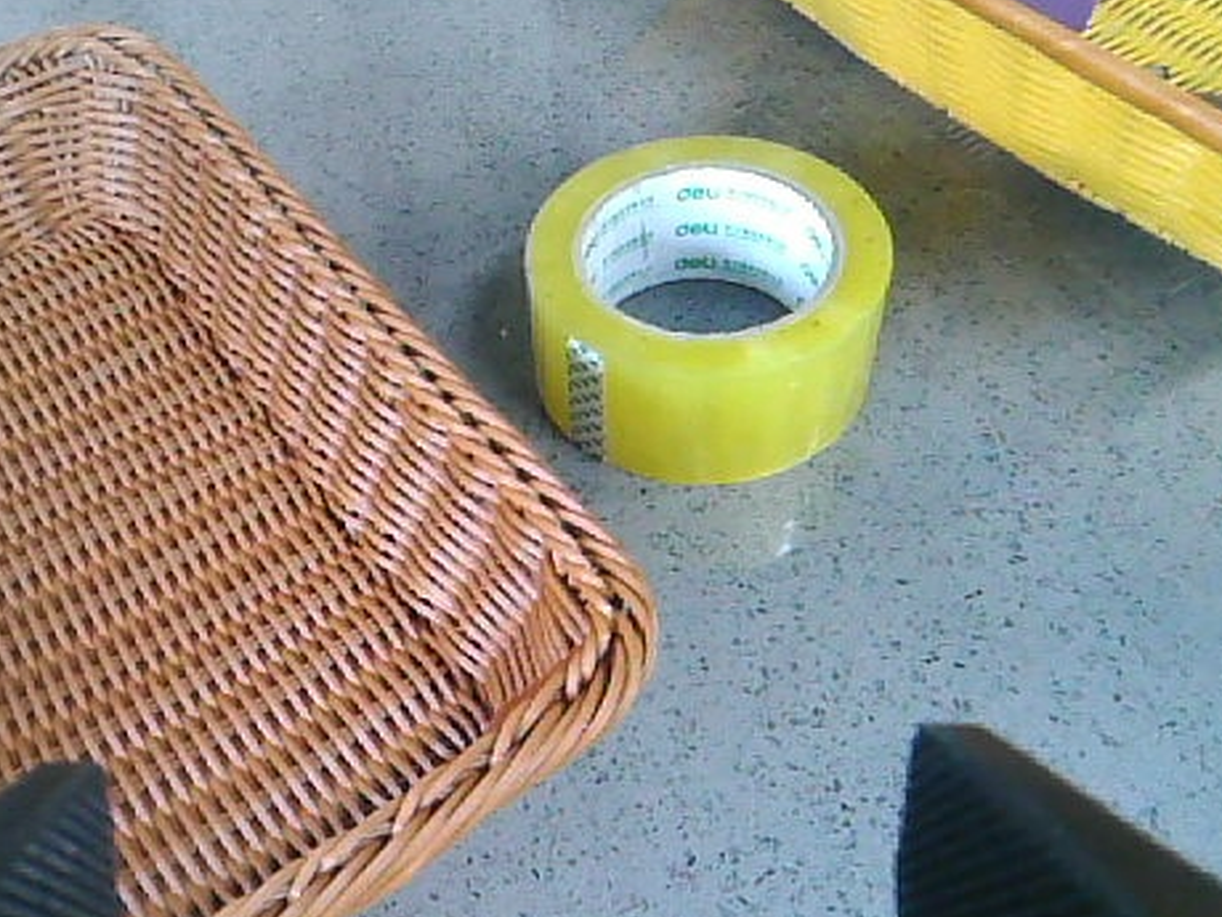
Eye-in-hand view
the tape at (x=737, y=208) width across:
102mm
